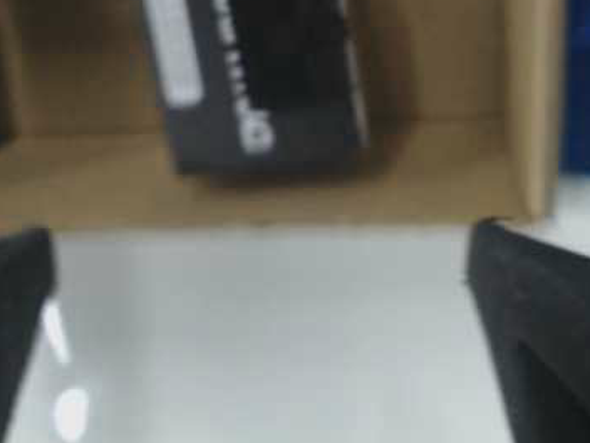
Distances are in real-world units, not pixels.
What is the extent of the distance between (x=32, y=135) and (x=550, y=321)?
0.757 ft

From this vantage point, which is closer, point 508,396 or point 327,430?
point 508,396

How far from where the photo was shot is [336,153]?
0.864ft

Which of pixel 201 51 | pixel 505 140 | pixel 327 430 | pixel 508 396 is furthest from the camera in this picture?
pixel 327 430

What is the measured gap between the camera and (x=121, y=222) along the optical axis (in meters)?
0.268

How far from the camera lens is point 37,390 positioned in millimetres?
355

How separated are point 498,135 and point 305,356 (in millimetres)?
94

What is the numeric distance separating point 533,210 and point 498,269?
11.3cm

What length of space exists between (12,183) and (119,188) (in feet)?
0.105

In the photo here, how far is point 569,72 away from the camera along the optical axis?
12.20 inches

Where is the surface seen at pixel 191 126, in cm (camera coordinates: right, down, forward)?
(-2.5, -2.3, 26.2)

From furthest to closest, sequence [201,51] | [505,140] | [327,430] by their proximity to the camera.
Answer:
1. [327,430]
2. [505,140]
3. [201,51]

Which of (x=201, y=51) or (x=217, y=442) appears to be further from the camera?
(x=217, y=442)

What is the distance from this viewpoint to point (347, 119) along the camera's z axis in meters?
0.260

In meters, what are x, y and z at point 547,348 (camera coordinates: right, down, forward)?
(0.029, 0.014, 0.126)

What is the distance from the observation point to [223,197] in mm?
277

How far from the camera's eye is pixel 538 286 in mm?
127

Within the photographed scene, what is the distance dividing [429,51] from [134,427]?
0.155 m

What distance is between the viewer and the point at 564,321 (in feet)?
0.392

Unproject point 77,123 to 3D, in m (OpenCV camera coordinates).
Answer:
(-0.064, -0.029, 0.321)

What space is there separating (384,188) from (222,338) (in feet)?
0.307

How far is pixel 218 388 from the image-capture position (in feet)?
1.152

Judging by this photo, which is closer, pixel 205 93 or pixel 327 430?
pixel 205 93
